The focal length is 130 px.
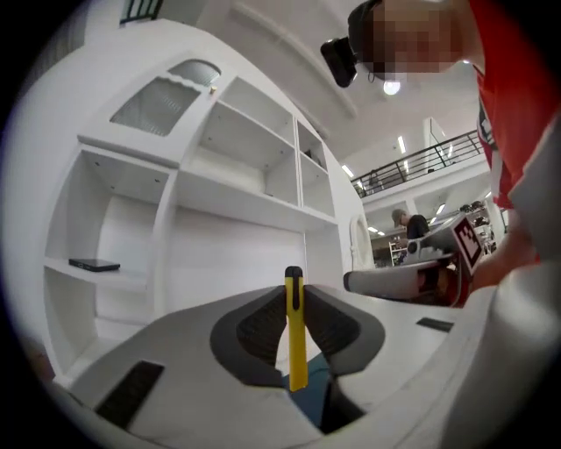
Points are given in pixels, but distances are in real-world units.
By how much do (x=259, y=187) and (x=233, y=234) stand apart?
0.29m

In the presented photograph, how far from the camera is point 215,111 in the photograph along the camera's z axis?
1.174ft

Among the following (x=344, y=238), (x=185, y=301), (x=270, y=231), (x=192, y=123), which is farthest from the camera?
(x=344, y=238)

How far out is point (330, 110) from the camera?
11.972 ft

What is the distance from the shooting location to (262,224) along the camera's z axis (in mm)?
628

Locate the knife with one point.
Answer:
[295,338]

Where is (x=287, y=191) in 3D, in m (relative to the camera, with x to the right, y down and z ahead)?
(0.011, -0.134, 0.545)

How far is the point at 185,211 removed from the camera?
41.3 cm

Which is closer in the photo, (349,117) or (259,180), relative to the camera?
(259,180)

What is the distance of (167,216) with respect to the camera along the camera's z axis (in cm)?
24.4

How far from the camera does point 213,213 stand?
48.3 cm

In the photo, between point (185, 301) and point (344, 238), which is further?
point (344, 238)

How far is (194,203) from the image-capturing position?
1.289 ft

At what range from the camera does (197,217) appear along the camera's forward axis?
44.2 cm

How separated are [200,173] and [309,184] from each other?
67.6 cm

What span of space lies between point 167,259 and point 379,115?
6.29 metres

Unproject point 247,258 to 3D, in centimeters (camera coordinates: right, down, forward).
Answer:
(-15.8, 15.0, 54.5)

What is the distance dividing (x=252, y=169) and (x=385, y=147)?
6.35 m
